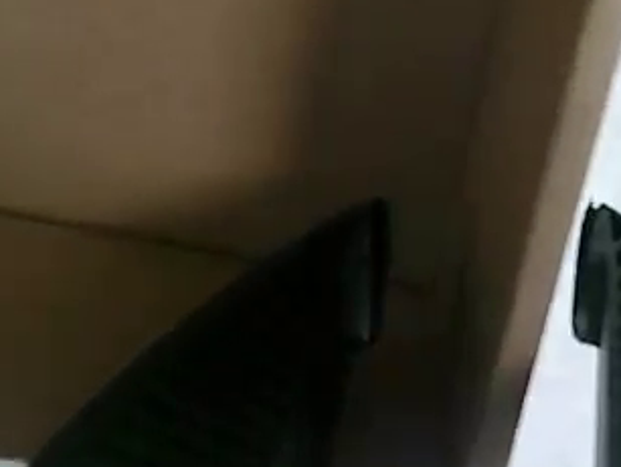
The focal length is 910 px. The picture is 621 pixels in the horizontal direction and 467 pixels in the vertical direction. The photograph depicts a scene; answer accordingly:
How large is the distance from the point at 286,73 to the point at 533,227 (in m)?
0.060

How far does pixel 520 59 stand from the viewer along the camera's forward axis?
120 millimetres

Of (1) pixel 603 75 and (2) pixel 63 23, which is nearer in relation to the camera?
(1) pixel 603 75

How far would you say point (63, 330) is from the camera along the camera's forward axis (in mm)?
147

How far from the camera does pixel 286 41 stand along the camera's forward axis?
0.480 ft

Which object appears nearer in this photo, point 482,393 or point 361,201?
point 482,393

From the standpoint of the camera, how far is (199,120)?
0.503 ft

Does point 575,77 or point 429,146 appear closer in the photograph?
point 575,77

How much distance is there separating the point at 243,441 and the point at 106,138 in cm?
7.6

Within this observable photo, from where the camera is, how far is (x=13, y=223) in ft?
0.537

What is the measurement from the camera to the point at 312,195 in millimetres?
156

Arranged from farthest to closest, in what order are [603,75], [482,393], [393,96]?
[393,96] > [482,393] > [603,75]

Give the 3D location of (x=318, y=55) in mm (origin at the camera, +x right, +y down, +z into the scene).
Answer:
(1, -29, 146)

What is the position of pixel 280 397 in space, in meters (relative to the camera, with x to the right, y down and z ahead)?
(-0.003, 0.018, 0.103)

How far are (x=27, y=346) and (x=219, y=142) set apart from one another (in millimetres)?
42

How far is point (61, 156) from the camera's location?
15.9cm

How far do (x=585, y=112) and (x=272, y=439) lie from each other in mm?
47

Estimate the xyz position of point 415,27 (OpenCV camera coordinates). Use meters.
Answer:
(0.016, -0.033, 0.142)

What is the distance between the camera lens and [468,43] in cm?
14.2

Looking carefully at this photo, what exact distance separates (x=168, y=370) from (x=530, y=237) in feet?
0.141

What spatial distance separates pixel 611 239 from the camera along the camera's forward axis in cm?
12.2

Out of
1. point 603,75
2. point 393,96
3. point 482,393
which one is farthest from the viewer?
point 393,96
